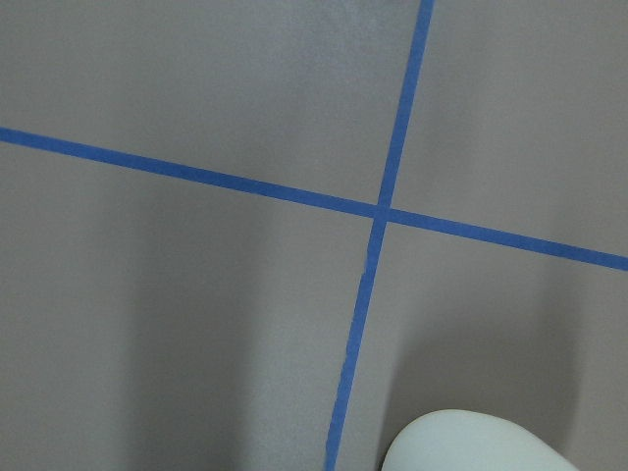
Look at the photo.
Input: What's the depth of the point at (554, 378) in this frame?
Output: approx. 0.342 m
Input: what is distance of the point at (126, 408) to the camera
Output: approx. 0.334 m
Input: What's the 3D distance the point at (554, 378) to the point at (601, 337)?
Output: approx. 0.047 m
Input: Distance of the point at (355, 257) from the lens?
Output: approx. 0.335 m
